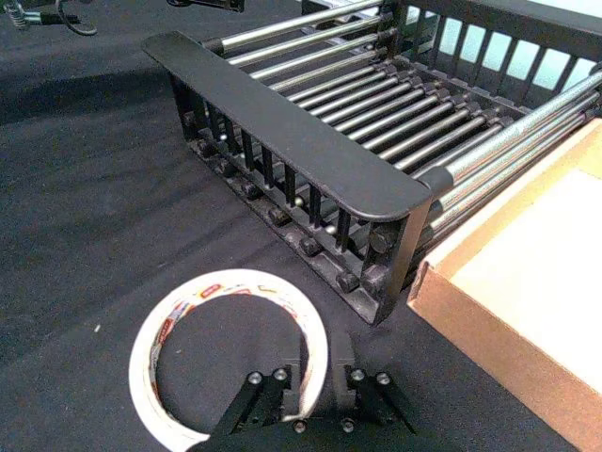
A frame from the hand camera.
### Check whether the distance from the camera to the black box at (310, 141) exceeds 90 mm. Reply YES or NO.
YES

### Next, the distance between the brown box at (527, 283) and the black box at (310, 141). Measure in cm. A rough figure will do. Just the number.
15

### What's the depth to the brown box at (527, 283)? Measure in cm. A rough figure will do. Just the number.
21

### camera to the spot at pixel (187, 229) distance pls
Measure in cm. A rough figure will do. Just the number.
24

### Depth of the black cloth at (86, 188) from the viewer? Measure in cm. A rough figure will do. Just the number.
27

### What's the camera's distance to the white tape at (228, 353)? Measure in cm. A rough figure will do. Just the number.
18

